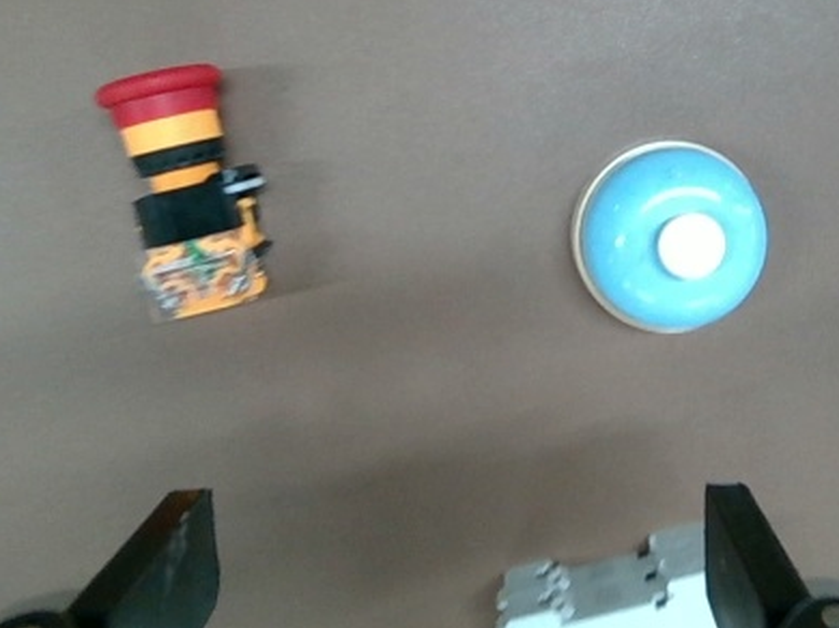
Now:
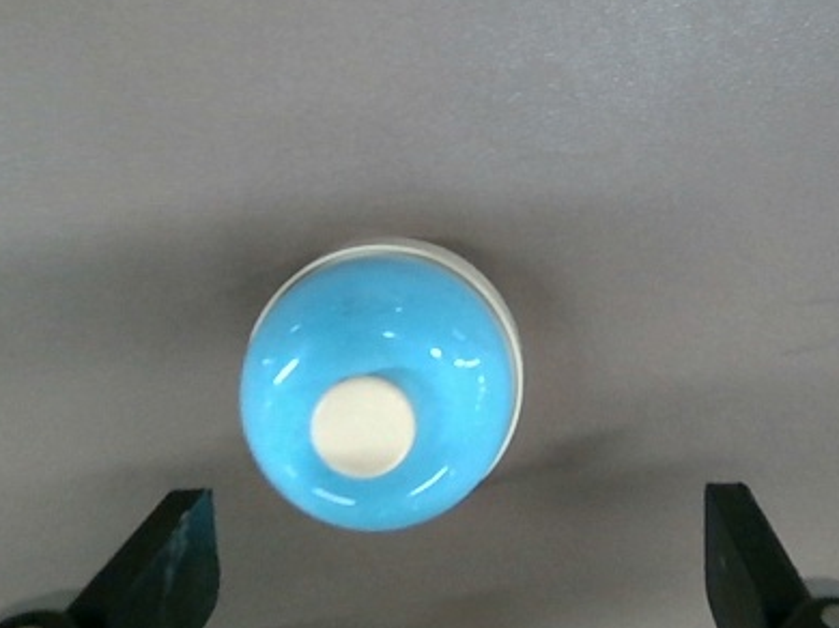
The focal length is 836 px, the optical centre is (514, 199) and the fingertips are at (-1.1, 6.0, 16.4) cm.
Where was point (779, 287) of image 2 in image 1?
out of view
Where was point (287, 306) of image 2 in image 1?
[620, 181]
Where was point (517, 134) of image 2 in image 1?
[741, 65]
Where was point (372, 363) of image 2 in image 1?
[690, 207]
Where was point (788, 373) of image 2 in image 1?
out of view
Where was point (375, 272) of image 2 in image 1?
[673, 154]
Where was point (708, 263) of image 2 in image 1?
out of view
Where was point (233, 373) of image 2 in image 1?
[563, 240]
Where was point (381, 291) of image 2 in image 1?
[683, 164]
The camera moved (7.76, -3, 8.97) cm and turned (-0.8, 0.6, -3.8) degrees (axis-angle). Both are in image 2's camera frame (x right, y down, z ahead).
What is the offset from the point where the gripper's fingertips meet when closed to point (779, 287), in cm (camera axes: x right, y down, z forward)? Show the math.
In image 1: out of view, so can't triangulate
Estimated depth: about 20.0 cm
Right of the camera = (x - centre x) * depth / focal length = (779 - 514) * 20.0 / 836 = 6.3 cm
Down from the camera = (y - centre y) * depth / focal length = (287 - 199) * 20.0 / 836 = 2.1 cm
Offset = (right, down, depth) - fingertips = (6.3, 2.1, 20.0) - (-1.1, 6.0, 16.4) = (7.4, -3.9, 3.6) cm
Between the fingers? no
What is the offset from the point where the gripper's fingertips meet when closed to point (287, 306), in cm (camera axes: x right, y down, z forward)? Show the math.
In image 1: (620, 181)
Lens distortion: small
Without the rotation = (620, 181) rotated by (0.8, -0.6, 3.8) degrees = (613, 176)
Shift in x = 613 - 287 = 326 px
Pixels from centre = 613 - 514 = 99 px
Depth = (focal length * move right - pixels from centre * move ahead) / shift = (836 * 7.76 - 99 * 8.97) / 326 = (6487.36 - 888.03) / 326 = 5599.33 / 326 = 17.2 cm
Right of the camera = (x - centre x) * depth / focal length = (287 - 514) * 17.2 / 836 = -4.7 cm
Down from the camera = (y - centre y) * depth / focal length = (306 - 199) * 17.2 / 836 = 2.2 cm
Offset = (right, down, depth) - fingertips = (-4.7, 2.2, 17.2) - (-1.1, 6.0, 16.4) = (-3.6, -3.8, 0.8) cm
Between the fingers? no
